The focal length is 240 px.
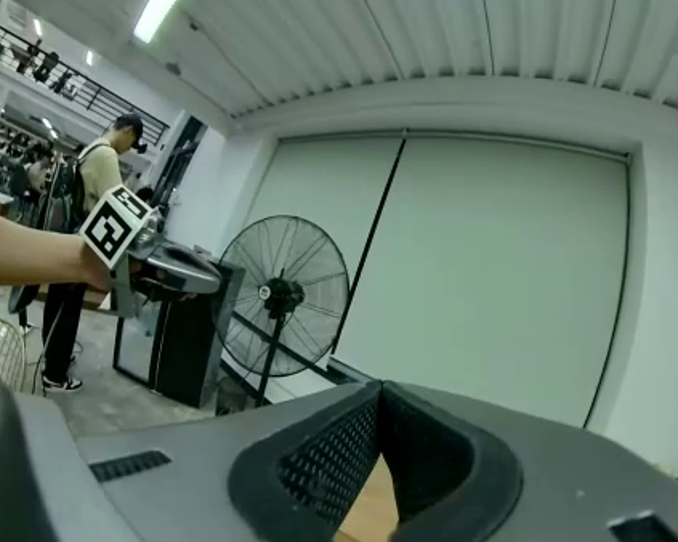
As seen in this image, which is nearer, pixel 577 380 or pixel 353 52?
pixel 577 380

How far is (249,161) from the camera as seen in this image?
2.806m

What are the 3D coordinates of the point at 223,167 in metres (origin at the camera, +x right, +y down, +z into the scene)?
(-1.649, -1.417, 3.177)

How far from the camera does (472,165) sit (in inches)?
58.81

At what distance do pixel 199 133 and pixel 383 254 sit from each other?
5972 mm

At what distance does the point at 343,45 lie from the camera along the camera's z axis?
1.520 m

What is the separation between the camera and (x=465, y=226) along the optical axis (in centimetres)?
144.7

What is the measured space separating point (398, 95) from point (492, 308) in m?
1.799

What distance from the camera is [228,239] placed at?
9.103 feet

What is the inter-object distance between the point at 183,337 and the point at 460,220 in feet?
6.683

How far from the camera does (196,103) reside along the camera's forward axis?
2850 millimetres

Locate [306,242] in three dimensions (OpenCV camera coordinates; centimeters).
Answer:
(-15.5, -13.4, 116.8)

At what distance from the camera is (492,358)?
3.942ft

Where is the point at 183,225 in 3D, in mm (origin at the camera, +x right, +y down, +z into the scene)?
(-2413, -680, 3507)

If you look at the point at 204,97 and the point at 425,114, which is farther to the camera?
the point at 204,97

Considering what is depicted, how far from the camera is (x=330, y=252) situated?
1.113 meters

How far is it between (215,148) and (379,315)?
3755 mm

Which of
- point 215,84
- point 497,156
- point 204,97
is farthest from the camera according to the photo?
point 204,97

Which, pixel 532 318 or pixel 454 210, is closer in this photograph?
pixel 532 318

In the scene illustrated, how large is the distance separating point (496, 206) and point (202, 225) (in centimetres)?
334.2

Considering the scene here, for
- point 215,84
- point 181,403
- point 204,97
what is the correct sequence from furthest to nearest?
point 204,97 → point 215,84 → point 181,403

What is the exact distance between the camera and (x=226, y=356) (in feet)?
7.491

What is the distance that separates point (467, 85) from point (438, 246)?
1.237 metres
